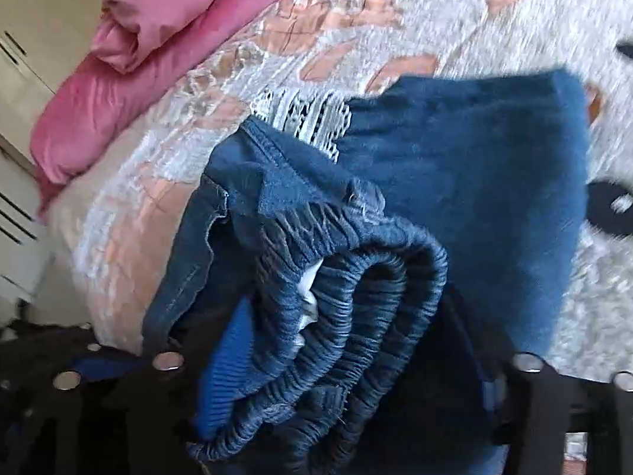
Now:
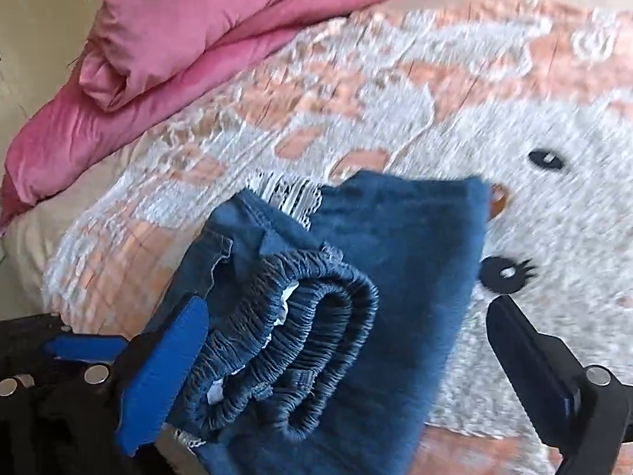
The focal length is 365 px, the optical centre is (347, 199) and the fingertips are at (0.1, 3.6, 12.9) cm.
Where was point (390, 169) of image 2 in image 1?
[442, 73]
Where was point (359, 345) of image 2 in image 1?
[415, 341]
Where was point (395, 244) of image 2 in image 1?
[461, 170]
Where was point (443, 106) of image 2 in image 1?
[497, 0]
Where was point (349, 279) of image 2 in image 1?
[400, 244]
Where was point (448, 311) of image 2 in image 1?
[545, 267]
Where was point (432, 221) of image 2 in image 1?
[510, 132]
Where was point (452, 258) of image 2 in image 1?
[544, 185]
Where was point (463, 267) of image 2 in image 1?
[561, 197]
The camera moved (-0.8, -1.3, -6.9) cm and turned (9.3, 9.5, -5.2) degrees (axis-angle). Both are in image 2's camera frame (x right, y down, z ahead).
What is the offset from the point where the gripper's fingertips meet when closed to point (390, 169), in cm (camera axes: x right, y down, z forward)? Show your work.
In image 1: (442, 73)
Lens distortion: too large to triangulate
Depth ≈ 29.8 cm
Right of the camera = (x - centre x) · depth / focal length = (390 - 347) · 29.8 / 365 = 3.5 cm
Down from the camera = (y - centre y) · depth / focal length = (169 - 199) · 29.8 / 365 = -2.4 cm
From the fingertips = (right, down, depth) - fingertips = (3.5, -2.4, 29.8) - (0.1, 3.6, 12.9) = (3.4, -6.0, 16.9) cm
Between the fingers? no
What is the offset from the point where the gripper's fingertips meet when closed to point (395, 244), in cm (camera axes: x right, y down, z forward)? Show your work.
In image 1: (461, 170)
Lens distortion: small
Corrected for the turn = (461, 170) rotated by (-9.3, -9.5, 5.2) degrees = (397, 237)
Disparity in y = 237 - 244 = -7 px, too small to triangulate
Depth ≈ 21.4 cm
Right of the camera = (x - centre x) · depth / focal length = (395 - 347) · 21.4 / 365 = 2.8 cm
Down from the camera = (y - centre y) · depth / focal length = (244 - 199) · 21.4 / 365 = 2.6 cm
From the fingertips = (right, down, depth) - fingertips = (2.8, 2.6, 21.4) - (0.1, 3.6, 12.9) = (2.7, -1.0, 8.5) cm
Between the fingers? no
